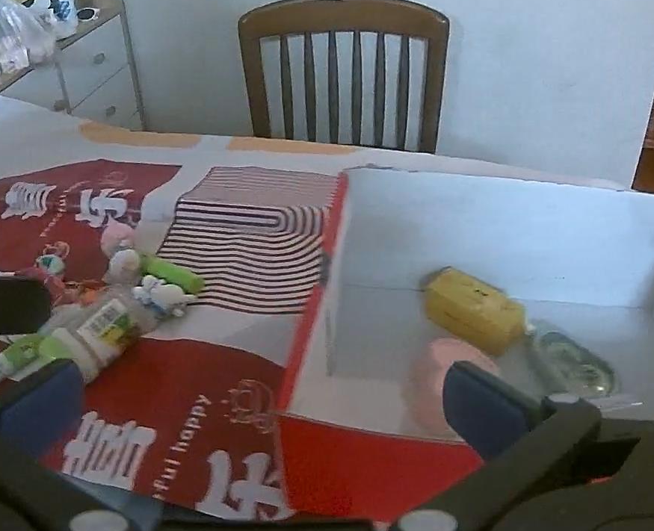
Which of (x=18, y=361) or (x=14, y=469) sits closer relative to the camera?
(x=14, y=469)

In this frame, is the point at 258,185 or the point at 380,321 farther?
the point at 258,185

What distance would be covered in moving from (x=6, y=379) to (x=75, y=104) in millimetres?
878

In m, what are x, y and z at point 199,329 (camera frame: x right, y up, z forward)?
(-0.099, -0.051, 0.426)

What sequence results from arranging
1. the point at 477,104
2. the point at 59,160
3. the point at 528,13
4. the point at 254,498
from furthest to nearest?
the point at 477,104
the point at 528,13
the point at 59,160
the point at 254,498

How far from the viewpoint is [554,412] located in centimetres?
8.9

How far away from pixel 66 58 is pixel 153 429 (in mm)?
955

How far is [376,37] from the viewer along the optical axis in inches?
46.41

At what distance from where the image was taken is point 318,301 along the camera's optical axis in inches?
12.15

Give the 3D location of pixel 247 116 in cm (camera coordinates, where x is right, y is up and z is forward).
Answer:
(-19.6, 37.5, 136.0)

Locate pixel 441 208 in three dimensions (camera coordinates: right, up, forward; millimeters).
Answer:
(85, 41, 408)

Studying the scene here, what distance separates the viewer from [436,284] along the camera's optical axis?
0.419m

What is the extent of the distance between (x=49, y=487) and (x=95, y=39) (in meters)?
1.278

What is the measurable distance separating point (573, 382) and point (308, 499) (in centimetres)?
20.1

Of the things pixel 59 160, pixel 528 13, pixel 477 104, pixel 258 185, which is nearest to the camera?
pixel 258 185

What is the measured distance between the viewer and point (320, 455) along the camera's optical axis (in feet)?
0.850

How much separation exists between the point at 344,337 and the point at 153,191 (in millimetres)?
273

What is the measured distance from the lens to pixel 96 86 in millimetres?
1154

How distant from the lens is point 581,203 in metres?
0.386

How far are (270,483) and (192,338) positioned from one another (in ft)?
0.454

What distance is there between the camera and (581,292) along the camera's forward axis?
43.2 cm

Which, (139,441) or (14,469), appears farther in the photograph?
(139,441)

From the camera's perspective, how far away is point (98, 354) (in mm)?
374
